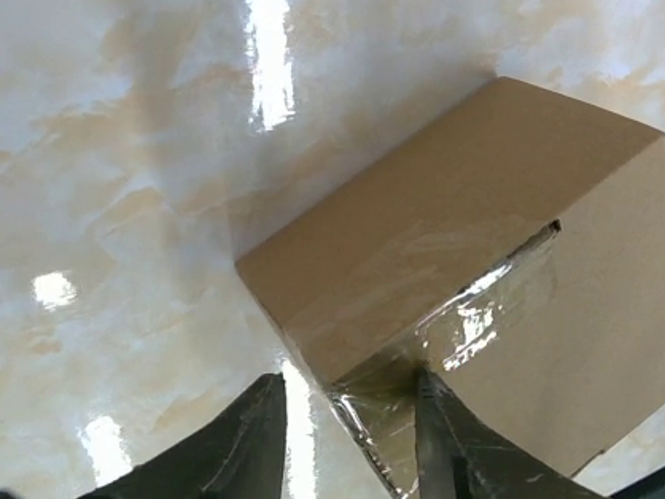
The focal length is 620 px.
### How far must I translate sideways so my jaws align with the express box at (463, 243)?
0.027 m to the right.

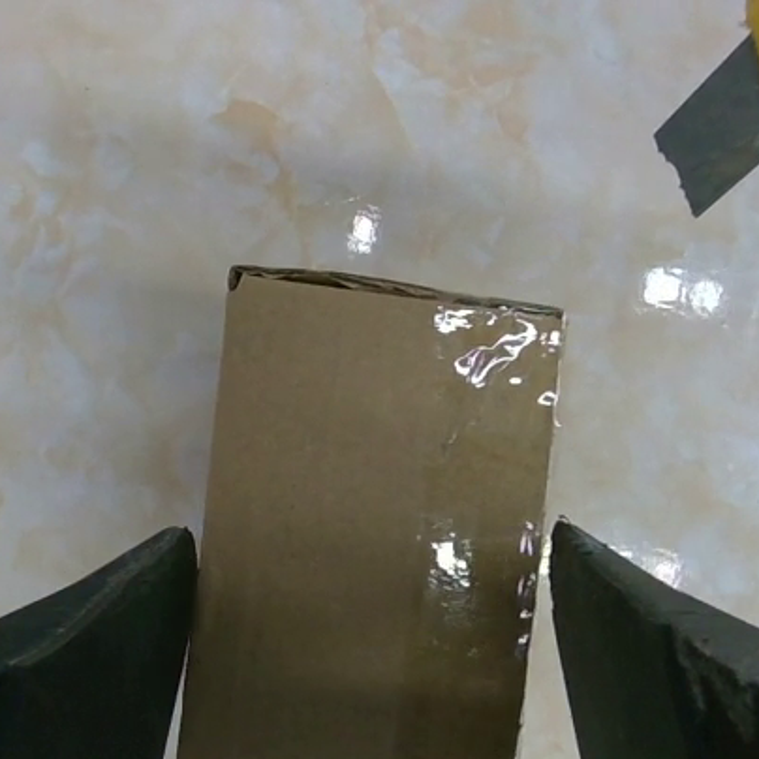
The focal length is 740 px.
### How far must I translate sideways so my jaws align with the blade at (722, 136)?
0.049 m to the right.

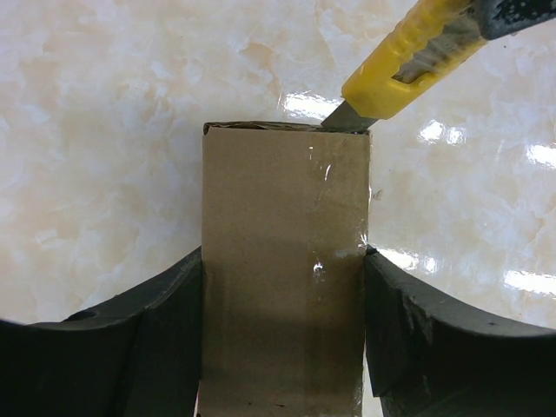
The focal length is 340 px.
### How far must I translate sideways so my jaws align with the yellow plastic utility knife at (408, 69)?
0.033 m to the right.

